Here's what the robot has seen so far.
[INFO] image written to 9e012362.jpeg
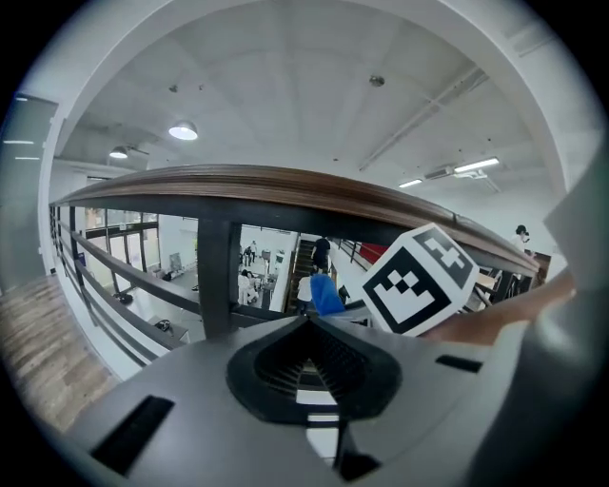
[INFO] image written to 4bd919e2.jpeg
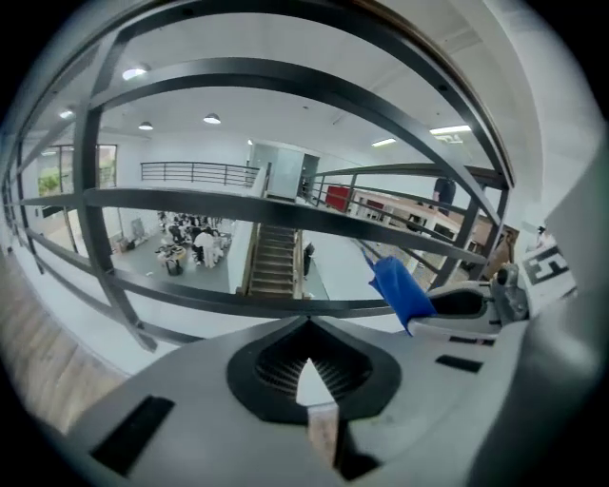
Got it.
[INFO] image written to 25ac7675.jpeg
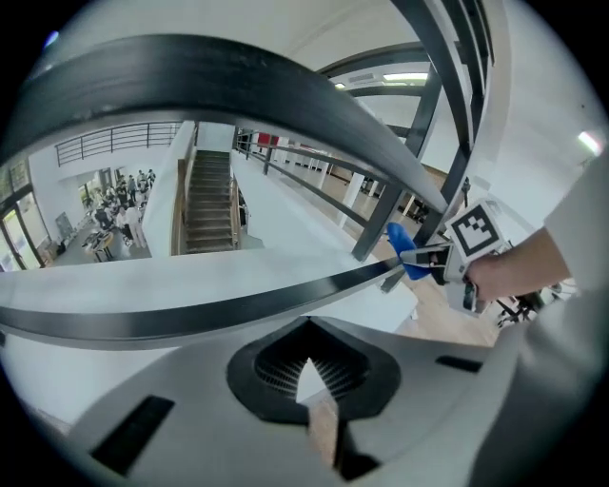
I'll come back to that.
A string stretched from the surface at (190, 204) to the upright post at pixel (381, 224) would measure 445 centimetres.
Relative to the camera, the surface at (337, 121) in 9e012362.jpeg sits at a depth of 305 centimetres.
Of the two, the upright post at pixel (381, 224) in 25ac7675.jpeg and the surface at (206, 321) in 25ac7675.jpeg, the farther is the upright post at pixel (381, 224) in 25ac7675.jpeg.
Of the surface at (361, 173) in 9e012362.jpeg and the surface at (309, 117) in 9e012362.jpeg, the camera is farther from the surface at (361, 173) in 9e012362.jpeg.
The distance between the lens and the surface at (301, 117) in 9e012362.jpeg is 311 centimetres.
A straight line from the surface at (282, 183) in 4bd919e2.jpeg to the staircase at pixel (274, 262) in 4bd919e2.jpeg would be 470 centimetres long.
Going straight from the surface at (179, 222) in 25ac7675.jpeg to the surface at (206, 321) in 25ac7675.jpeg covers 387 centimetres.
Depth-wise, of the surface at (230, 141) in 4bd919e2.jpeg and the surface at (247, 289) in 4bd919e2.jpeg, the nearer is the surface at (247, 289) in 4bd919e2.jpeg.
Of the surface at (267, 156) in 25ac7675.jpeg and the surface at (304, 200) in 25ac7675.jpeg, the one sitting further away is the surface at (267, 156) in 25ac7675.jpeg.
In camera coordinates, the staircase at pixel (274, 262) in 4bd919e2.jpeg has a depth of 424 centimetres.
